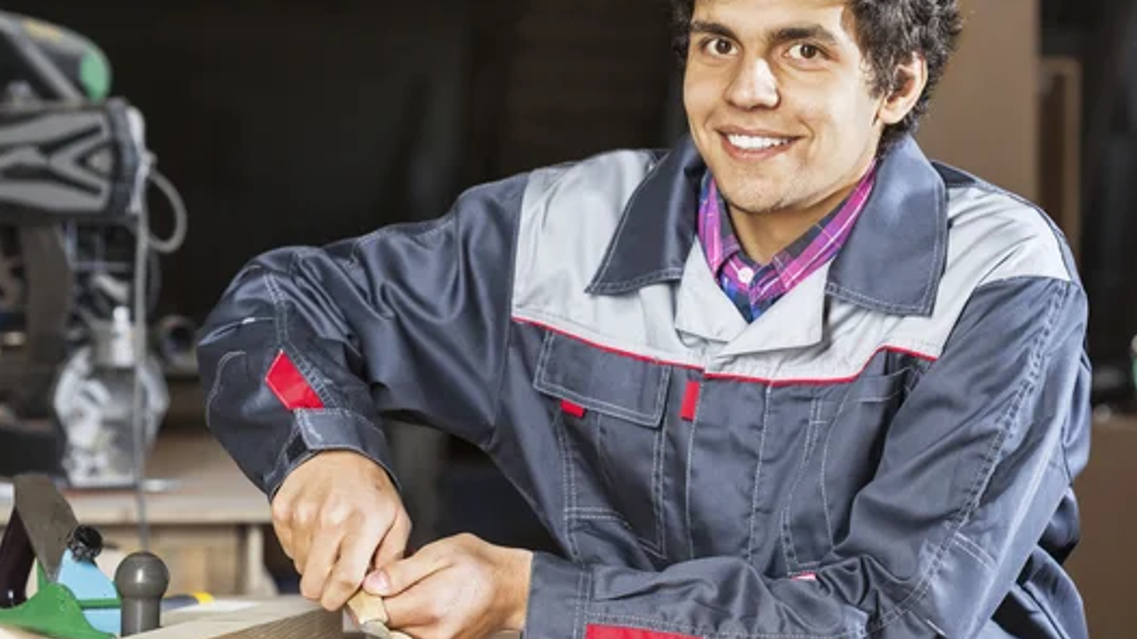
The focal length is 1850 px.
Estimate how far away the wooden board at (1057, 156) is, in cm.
343.2
